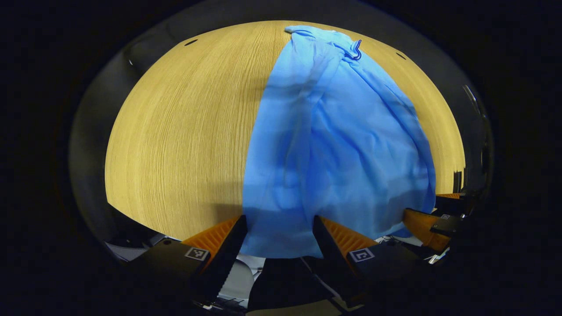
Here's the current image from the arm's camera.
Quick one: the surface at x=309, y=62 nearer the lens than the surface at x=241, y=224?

No.

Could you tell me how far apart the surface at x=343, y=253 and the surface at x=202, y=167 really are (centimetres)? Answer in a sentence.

A straight line from the surface at x=343, y=253 to the surface at x=202, y=167 would be 18.4 centimeters long.

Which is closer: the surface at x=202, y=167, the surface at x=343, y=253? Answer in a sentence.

In the depth comparison of the surface at x=202, y=167 and the surface at x=343, y=253, the closer one is the surface at x=343, y=253.

